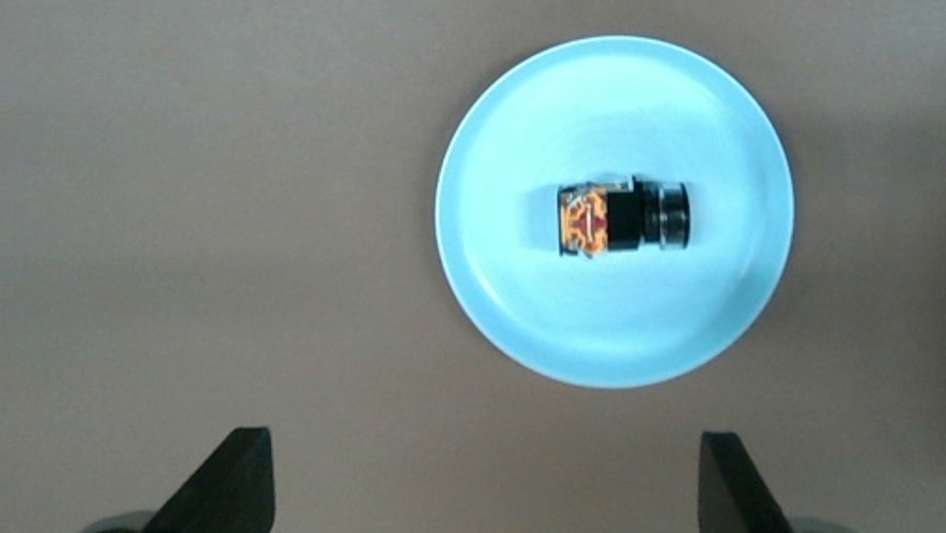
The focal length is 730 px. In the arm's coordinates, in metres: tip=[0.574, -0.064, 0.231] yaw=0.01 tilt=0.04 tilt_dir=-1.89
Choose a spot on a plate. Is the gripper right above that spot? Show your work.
Plate: pixel (535, 302)
Spot straight below the gripper: (518, 257)
Gap right in the image ≈ 0.009 m
Gap up in the image ≈ -0.025 m
Image right, in the arm's axes = (cos(yaw), sin(yaw)) = (cos(0.01), sin(0.01)) = (1.000, 0.010)
Image up, in the arm's axes = (-sin(yaw), cos(yaw)) = (-0.010, 1.000)
Move = gap right × image right + gap up × image up = 0.009 × (1.000, 0.010) + (-0.025) × (-0.010, 1.000) = (0.009, -0.025) m
Target = tip + move = (0.574, -0.064) + (0.009, -0.025) = (0.583, -0.089) m
Distance to move = √(0.009² + (-0.025)²) = 0.027 m
Lined up (within 0.02 m)? 0.027 ≥ 0.02, so no
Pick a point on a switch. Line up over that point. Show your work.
Switch: pixel (625, 219)
Spot straight below the gripper: (518, 257)
Gap right in the image ≈ 0.055 m
Gap up in the image ≈ 0.024 m
Image right, in the arm's axes = (cos(yaw), sin(yaw)) = (cos(0.01), sin(0.01)) = (1.000, 0.010)
Image up, in the arm's axes = (-sin(yaw), cos(yaw)) = (-0.010, 1.000)
Move = gap right × image right + gap up × image up = 0.055 × (1.000, 0.010) + 0.024 × (-0.010, 1.000) = (0.055, 0.025) m
Target = tip + move = (0.574, -0.064) + (0.055, 0.025) = (0.629, -0.039) m
Distance to move = √(0.055² + 0.025²) = 0.060 m
Already lined up (within 0.02 m)? 0.060 ≥ 0.02, so no
